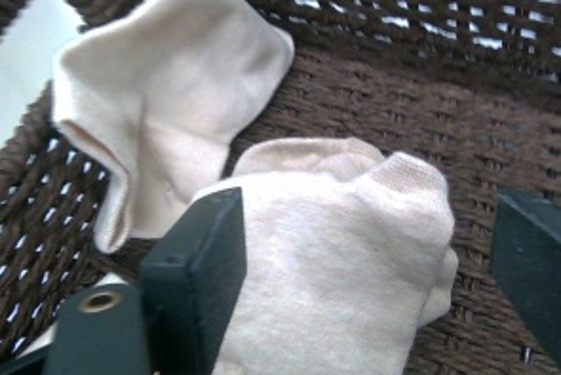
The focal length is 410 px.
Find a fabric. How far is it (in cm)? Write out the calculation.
Position in the image: (166, 77)
Opposite edges: (84, 36), (221, 169)
Span in the image = sqrt((221 - 84)^2 + (169 - 36)^2) = 191 px
Physical span ≈ 7.1 cm
Depth = focal length * physical span / span in the image = 410 * 7.1 / 191 = 15.2 cm
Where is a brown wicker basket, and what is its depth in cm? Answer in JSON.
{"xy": [548, 75], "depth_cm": 20.4}
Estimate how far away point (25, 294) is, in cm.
15.1
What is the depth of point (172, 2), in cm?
14.2
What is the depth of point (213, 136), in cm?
18.5
